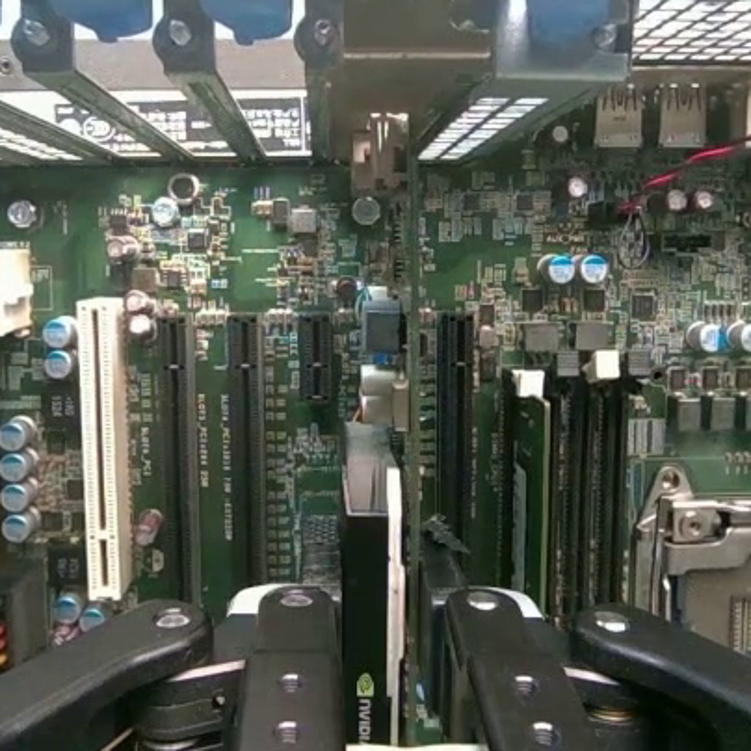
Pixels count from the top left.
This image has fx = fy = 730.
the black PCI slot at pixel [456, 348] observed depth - 21.5 centimeters
